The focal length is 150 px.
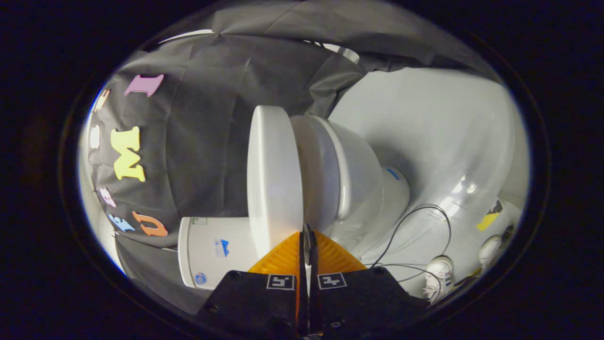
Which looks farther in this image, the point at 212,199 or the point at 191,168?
the point at 212,199

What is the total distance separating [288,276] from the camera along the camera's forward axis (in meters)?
0.067

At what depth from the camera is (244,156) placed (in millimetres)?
962

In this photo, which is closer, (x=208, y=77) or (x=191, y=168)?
(x=208, y=77)

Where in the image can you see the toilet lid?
(273,182)

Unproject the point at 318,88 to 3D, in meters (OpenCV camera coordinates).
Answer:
(0.073, -0.584, 0.793)

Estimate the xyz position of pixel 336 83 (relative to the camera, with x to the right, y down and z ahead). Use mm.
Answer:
(179, -597, 739)

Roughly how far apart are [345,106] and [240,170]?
827 mm

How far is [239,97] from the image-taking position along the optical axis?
2.397 feet

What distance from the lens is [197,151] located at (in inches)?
30.27

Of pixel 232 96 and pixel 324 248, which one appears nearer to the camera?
pixel 324 248

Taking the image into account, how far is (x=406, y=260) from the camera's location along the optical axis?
270 millimetres

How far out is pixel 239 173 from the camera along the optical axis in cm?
100.9

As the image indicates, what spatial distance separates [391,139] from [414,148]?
0.331 feet

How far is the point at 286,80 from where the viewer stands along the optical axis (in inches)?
28.71

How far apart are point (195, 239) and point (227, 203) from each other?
0.724 metres

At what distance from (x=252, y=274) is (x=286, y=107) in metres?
0.969

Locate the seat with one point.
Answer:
(347, 165)

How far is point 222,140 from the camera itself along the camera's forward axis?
827 millimetres
